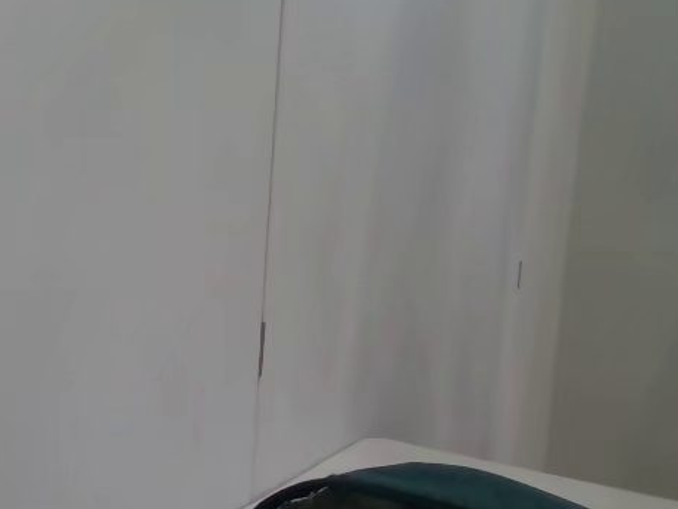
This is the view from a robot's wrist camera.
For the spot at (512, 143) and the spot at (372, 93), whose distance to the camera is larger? The farther one is the spot at (512, 143).
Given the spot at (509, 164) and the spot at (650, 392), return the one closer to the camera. The spot at (509, 164), I think.
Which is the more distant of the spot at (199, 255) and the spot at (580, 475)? the spot at (580, 475)
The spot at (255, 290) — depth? Roughly 64.6 cm.
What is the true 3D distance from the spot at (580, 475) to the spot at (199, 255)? About 126.5 cm, straight-line.
